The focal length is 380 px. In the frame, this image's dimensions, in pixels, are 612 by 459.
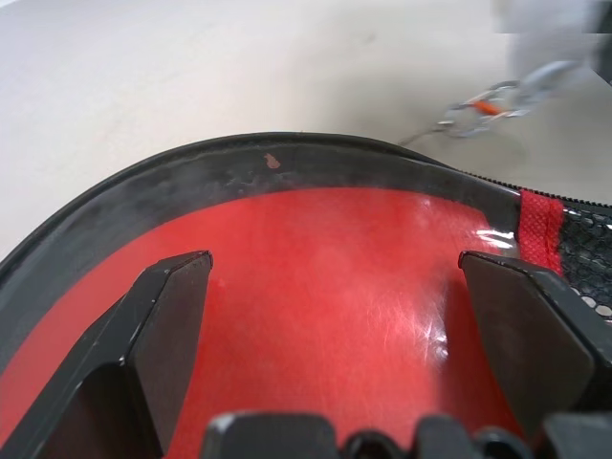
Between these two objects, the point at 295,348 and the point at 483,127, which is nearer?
the point at 295,348

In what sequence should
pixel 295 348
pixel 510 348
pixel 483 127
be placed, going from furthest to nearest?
pixel 483 127
pixel 295 348
pixel 510 348

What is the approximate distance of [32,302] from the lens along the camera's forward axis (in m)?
0.11

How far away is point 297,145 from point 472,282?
77mm

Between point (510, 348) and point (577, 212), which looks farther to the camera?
point (577, 212)

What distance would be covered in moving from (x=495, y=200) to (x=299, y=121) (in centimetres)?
10.8

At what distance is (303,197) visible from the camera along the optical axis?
0.444 ft

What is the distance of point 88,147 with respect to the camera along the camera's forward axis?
0.635ft

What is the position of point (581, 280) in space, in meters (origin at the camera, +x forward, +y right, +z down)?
(0.103, 0.076, 0.014)

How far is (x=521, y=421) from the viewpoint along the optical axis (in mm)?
74

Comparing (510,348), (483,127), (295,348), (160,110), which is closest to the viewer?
(510,348)

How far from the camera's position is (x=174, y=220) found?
136 millimetres

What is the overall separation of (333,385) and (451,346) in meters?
0.03

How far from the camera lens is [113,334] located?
0.203 feet

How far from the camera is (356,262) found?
116 mm

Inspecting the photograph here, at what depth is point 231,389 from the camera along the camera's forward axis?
96mm

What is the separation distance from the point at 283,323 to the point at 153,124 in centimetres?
15.2

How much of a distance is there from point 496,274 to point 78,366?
3.39 inches

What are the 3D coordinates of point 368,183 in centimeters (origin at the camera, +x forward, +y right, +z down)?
(13.4, 2.2, -1.7)

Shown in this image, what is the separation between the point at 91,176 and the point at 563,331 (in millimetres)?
183

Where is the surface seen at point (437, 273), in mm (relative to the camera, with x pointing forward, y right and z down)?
(111, 39, 12)

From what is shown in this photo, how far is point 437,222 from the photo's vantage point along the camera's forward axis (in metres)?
0.12
